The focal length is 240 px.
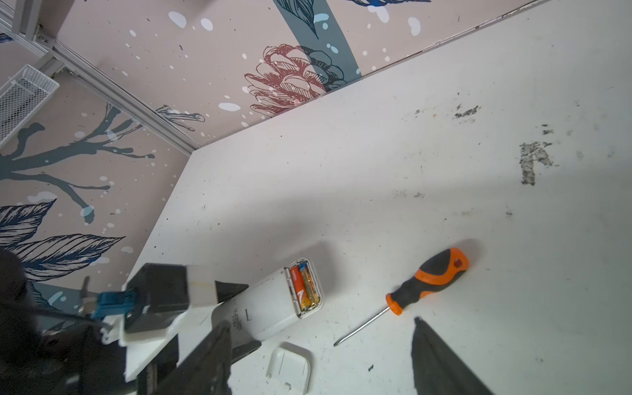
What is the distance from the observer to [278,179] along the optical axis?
1.472ft

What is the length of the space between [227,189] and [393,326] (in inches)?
17.18

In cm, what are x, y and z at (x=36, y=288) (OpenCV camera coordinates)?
(-62.4, 19.0, 56.0)

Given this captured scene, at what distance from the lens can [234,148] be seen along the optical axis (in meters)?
0.625

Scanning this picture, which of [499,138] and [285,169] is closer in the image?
[499,138]

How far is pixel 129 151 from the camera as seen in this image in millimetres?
715

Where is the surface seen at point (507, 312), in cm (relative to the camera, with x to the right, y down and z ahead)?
(15.1, 8.5, 18.8)

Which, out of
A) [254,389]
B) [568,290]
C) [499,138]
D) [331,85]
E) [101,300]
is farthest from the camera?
[331,85]

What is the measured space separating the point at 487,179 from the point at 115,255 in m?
0.852

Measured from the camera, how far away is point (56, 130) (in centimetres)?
60.3

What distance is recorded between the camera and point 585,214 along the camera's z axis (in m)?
0.185

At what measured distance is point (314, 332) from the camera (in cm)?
27.3

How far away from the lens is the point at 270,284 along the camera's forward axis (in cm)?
26.3

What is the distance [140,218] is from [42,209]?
0.190 metres

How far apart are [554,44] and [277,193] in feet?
1.331

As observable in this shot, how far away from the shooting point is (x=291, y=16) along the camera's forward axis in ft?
1.409

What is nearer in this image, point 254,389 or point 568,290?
point 568,290

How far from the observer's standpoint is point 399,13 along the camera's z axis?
381 millimetres

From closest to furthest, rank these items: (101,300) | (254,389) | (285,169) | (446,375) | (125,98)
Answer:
(446,375) → (101,300) → (254,389) → (285,169) → (125,98)

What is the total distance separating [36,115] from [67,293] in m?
0.397

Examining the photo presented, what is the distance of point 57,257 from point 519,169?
0.895 metres

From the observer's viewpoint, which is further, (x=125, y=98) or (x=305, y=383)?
(x=125, y=98)

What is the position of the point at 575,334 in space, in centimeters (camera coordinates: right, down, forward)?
(17.9, 8.8, 16.2)
